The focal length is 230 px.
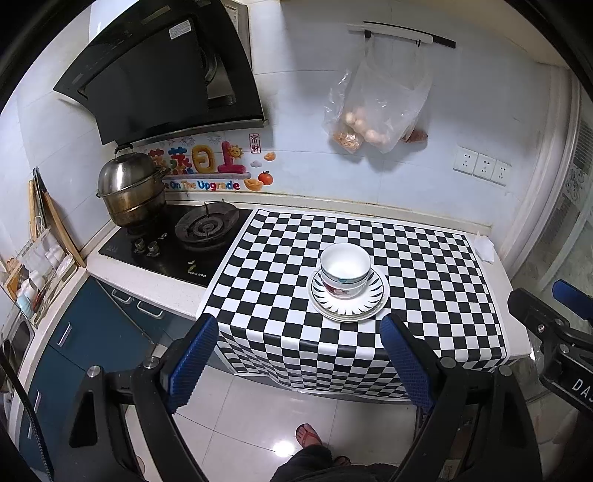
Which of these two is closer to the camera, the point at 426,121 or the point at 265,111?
the point at 426,121

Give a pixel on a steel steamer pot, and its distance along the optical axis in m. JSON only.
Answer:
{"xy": [130, 193], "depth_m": 0.619}

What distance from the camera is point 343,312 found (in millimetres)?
496

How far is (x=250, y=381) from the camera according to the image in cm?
102.4

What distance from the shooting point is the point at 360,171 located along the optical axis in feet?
2.362

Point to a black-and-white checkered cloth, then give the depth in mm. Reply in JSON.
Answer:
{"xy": [426, 267], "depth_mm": 609}

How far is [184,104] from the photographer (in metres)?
0.455

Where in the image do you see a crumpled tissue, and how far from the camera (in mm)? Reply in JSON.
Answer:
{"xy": [486, 248], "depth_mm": 644}

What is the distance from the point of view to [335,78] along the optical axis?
0.520m

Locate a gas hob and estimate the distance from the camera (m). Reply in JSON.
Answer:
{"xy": [174, 241], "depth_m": 0.718}

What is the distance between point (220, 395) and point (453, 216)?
139.7 cm

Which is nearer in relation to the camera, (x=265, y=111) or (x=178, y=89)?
(x=178, y=89)

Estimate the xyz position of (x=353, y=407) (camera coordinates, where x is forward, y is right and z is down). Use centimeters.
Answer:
(89.8, 27.8, 80.8)

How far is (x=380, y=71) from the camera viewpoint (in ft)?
1.453

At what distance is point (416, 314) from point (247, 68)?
78.5 cm

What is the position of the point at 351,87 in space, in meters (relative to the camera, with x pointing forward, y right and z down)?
(0.504, 0.152, -0.459)

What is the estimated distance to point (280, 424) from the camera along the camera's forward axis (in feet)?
2.775

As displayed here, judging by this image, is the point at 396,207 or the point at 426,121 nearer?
the point at 426,121

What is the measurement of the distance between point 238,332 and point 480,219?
0.977 m

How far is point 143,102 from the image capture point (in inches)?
17.96

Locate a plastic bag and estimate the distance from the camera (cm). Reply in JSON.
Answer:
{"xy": [374, 111], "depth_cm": 52.3}

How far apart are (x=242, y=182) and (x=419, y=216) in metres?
0.711
